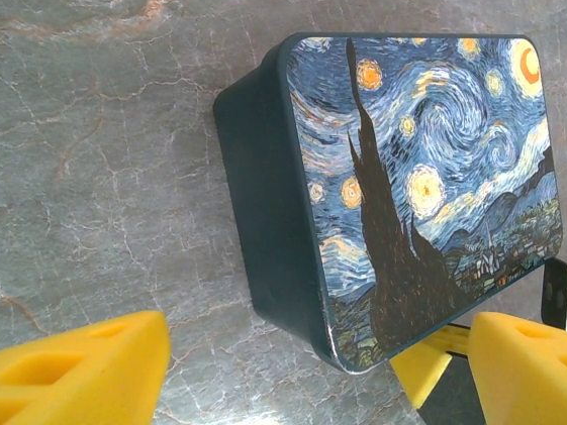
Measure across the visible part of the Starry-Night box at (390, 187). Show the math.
Physical span ≈ 12.7 cm
Edges: (368, 34), (414, 343)
Span in pixels = √((414 - 368)² + (343 - 34)²) = 312 px
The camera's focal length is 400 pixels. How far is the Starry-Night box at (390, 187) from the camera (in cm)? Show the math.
Distance from the camera = focal length × physical span / span in pixels = 400 × 12.7 / 312 = 16.3 cm
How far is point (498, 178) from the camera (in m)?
0.201
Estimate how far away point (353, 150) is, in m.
0.151
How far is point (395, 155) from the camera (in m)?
0.163
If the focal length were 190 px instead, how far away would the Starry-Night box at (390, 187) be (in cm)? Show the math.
Distance from the camera = focal length × physical span / span in pixels = 190 × 12.7 / 312 = 7.7 cm
